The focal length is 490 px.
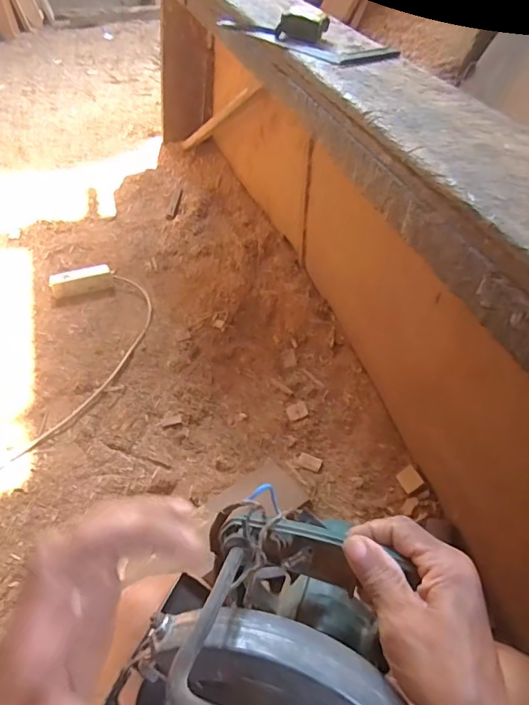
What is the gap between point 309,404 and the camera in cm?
105.2

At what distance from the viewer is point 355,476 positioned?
92.5 cm

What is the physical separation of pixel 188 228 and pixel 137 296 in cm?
38.4

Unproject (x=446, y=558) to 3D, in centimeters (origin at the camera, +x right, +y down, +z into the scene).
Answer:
(11.8, 13.4, 31.7)

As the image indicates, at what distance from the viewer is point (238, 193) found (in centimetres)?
169.0

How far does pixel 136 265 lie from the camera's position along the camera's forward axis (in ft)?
4.910

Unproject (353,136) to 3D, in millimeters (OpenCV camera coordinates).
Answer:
(109, -265, 597)

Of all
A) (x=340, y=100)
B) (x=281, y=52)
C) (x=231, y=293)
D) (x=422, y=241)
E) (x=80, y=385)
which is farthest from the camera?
(x=231, y=293)

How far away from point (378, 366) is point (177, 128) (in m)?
1.432

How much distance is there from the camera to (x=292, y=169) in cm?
124.9

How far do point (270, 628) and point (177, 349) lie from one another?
930mm

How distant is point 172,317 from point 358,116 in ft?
2.622

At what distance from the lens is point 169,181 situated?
6.017ft

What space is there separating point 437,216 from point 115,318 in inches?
38.93

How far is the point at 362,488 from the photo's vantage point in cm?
90.7

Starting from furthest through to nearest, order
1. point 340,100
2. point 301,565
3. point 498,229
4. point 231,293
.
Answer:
1. point 231,293
2. point 340,100
3. point 498,229
4. point 301,565

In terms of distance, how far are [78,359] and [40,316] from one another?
8.80 inches

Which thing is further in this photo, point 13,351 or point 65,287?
point 13,351

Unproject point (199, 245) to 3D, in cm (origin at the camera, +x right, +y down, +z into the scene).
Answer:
(-20.5, -34.1, 154.9)

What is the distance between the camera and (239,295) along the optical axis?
52.27 inches

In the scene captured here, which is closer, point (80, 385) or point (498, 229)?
point (498, 229)

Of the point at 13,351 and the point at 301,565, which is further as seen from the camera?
the point at 13,351

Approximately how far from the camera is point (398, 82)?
25.51 inches
